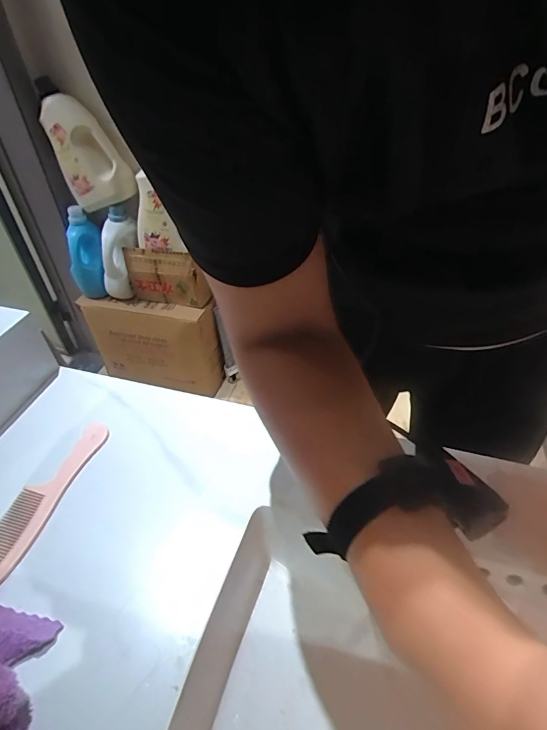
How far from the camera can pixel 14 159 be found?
1.496m

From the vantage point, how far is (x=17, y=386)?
56.8cm

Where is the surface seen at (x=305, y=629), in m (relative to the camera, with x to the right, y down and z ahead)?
(0.034, 0.285, 0.444)

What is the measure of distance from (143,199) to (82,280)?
37.7 cm

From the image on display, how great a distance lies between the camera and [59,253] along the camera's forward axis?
5.894 feet

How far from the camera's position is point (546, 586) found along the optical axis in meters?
0.391

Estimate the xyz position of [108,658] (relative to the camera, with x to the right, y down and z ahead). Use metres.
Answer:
(-0.138, 0.245, 0.346)

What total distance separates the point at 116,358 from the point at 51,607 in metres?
1.260

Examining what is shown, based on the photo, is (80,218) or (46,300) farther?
(46,300)

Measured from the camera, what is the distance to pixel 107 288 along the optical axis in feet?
4.874

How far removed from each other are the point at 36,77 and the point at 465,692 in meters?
1.723

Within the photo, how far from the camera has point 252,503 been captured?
445mm

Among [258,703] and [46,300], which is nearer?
[258,703]

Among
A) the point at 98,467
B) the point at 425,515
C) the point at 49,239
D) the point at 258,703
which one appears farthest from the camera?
the point at 49,239

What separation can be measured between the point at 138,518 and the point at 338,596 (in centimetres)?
24.0

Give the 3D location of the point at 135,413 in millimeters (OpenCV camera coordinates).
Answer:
(-182, 64, 544)

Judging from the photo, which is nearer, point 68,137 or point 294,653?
point 294,653

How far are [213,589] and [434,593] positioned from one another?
0.230m

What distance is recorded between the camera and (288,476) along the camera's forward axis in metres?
0.462

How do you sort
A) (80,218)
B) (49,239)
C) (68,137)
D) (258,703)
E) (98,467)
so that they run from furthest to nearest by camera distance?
(49,239) > (80,218) > (68,137) > (98,467) > (258,703)

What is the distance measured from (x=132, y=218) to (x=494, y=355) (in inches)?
49.90

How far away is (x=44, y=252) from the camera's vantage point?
1719mm

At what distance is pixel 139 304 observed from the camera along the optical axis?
4.874 feet
